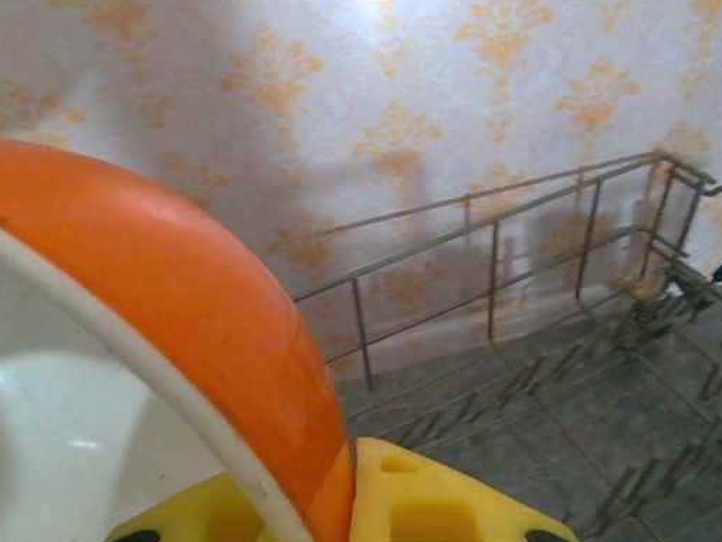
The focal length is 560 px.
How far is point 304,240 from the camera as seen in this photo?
0.401 m

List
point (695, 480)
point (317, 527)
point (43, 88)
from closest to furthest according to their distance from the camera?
point (317, 527), point (43, 88), point (695, 480)

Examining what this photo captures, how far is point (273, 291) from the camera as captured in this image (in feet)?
0.267

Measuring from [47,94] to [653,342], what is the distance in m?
0.499

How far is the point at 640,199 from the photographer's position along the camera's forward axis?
449 mm

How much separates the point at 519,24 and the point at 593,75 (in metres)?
0.070

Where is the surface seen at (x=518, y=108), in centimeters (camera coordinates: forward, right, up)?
(37.3, 10.5, 10.9)

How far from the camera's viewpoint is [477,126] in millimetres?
375

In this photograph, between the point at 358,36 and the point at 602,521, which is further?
the point at 602,521

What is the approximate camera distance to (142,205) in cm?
6.8

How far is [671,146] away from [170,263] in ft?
1.483

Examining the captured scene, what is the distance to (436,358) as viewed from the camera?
20.03 inches

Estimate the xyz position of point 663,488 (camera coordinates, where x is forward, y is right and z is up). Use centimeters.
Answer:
(39.8, 21.2, -15.3)

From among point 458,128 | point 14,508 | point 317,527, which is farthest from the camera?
point 458,128

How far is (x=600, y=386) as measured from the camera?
0.468 m

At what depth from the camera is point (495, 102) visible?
1.203 feet

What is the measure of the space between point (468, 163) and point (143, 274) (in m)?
0.356

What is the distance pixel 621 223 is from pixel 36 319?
0.451 metres

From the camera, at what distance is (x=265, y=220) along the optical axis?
383 mm

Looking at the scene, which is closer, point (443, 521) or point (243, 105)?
point (443, 521)

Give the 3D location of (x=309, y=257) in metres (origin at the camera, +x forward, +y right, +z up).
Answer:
(0.412, -0.038, 0.010)

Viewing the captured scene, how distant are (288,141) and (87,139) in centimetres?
12.0

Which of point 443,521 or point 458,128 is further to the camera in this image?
point 458,128
